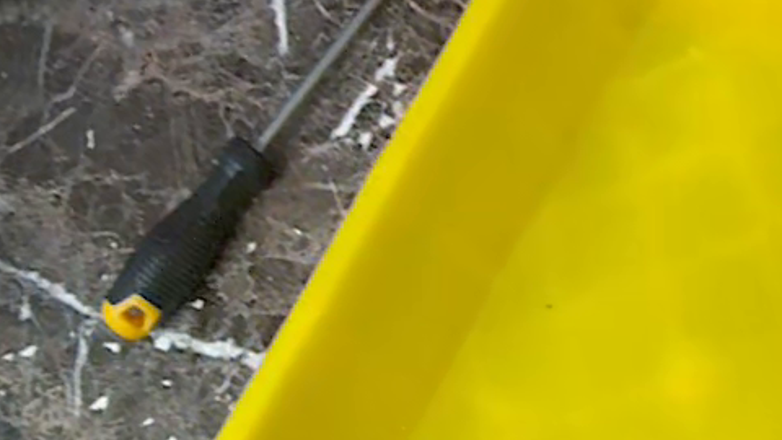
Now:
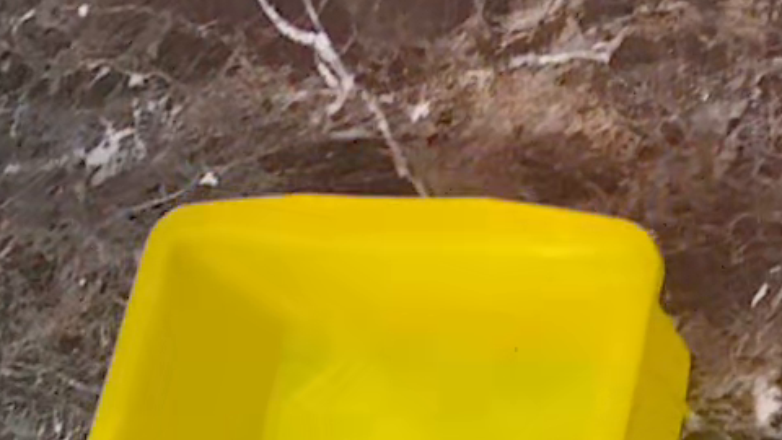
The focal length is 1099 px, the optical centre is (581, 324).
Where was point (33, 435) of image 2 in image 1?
[365, 46]
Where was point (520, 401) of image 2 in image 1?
out of view
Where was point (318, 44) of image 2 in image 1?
out of view
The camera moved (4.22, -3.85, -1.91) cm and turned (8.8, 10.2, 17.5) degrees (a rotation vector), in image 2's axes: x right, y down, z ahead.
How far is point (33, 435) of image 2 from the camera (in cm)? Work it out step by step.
Same point in image 1: (365, 46)
Lens distortion: small, but non-square pixels can throw off triangulation
Estimated depth ~ 45.6 cm
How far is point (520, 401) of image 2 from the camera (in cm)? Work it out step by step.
Same point in image 1: out of view, so can't triangulate
Estimated depth ~ 37.7 cm
